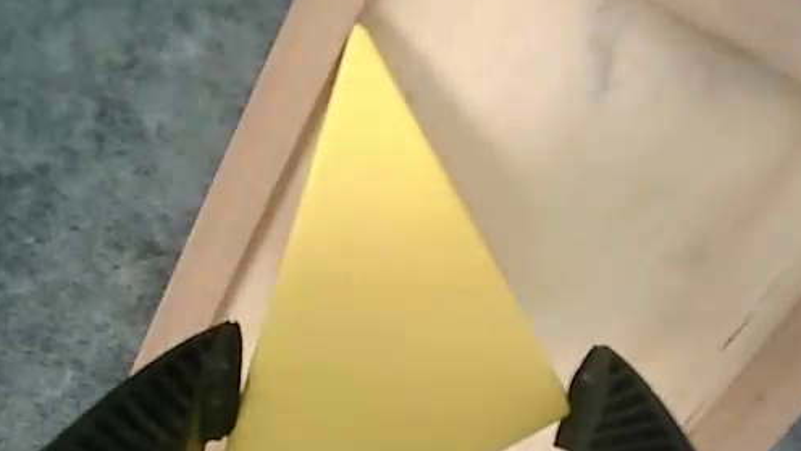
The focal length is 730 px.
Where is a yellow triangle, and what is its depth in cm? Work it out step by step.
Position in the image: (385, 267)
Edges: (266, 322), (563, 411)
Size in the image = sqrt((563 - 266)^2 + (411 - 322)^2) = 310 px
Physical size: about 4.6 cm
Depth = focal length * physical size / size in the image = 730 * 4.6 / 310 = 10.8 cm
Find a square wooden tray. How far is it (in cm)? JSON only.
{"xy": [270, 118], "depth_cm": 12.2}
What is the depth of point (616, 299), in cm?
14.1
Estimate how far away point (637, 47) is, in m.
0.122
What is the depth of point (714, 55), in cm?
12.3
